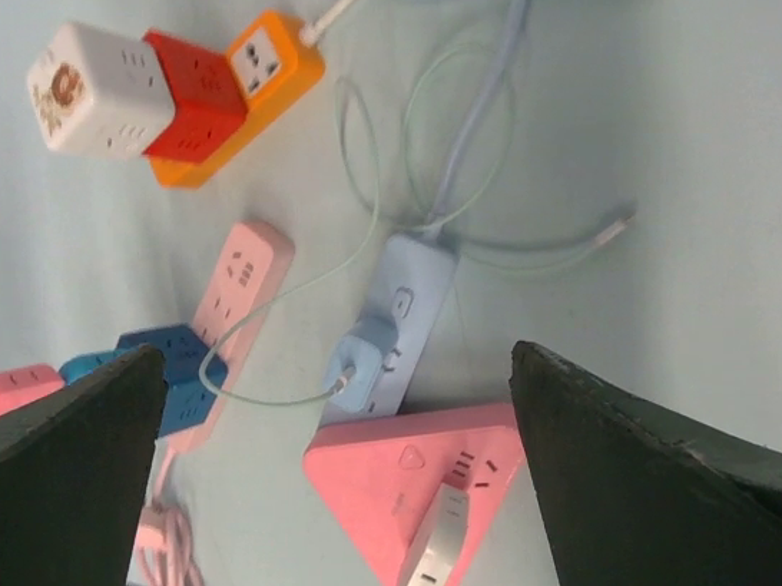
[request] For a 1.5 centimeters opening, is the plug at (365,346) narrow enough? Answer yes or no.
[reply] No.
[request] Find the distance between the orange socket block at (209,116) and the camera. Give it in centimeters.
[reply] 39.6 centimeters.
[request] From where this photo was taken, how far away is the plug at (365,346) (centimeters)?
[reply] 33.5 centimeters.
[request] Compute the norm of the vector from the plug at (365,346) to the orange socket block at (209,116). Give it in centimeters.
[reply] 18.2 centimeters.
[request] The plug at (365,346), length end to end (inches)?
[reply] 2.2 inches.
